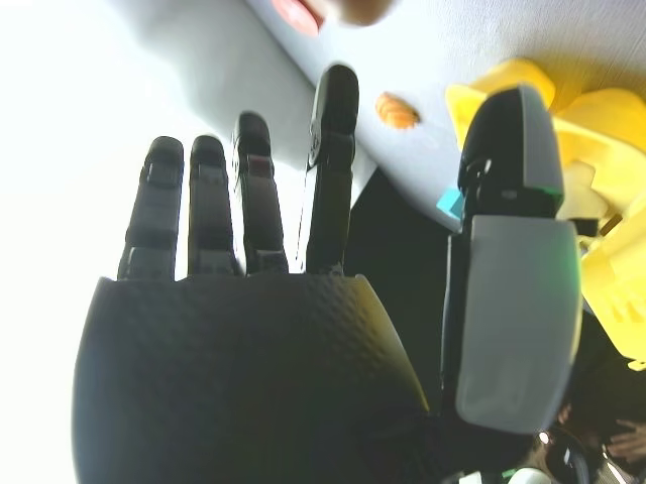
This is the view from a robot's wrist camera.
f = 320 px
Operator: Please tell me the depth of the spot at column 25, row 30 as seen from the camera.
(A) 7.8 inches
(B) 2.0 inches
(C) 3.9 inches
Robot: (A)
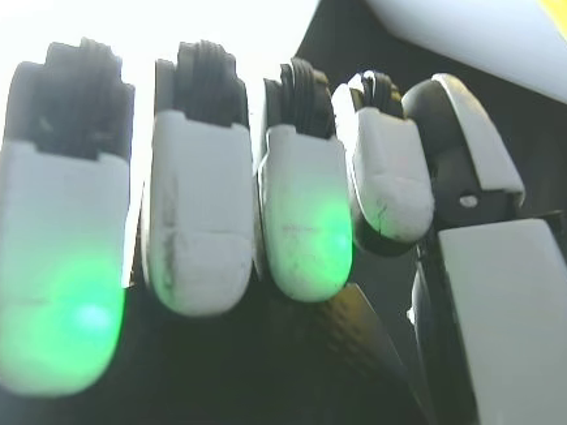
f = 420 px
Operator: Please tell me the depth of the spot at column 325, row 44 as seen from the camera.
(A) 17.2 inches
(B) 10.6 inches
(C) 28.0 inches
Robot: (C)
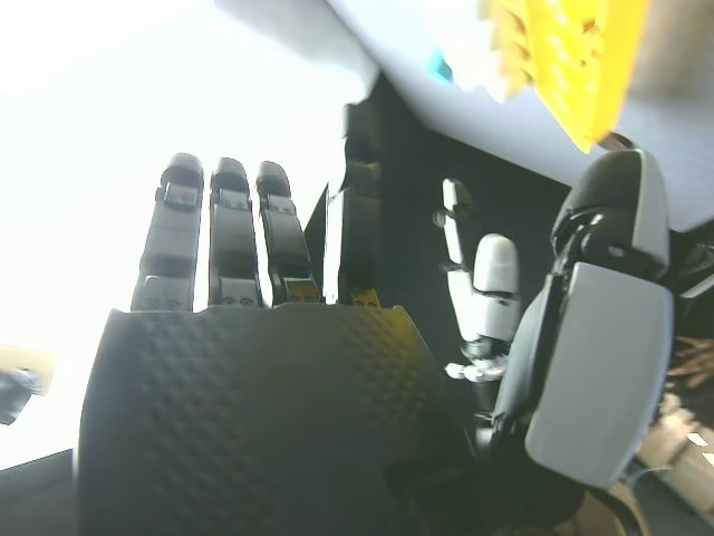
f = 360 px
Operator: Please tell me the depth of the spot at column 383, row 93 as seen from the camera.
(A) 49.3 inches
(B) 26.4 inches
Robot: (B)
